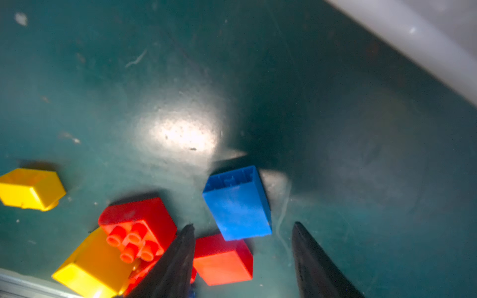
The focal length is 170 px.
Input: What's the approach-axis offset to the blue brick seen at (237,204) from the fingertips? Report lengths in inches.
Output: 0.3 inches.
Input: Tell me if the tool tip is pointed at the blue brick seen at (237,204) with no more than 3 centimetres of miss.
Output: Yes.
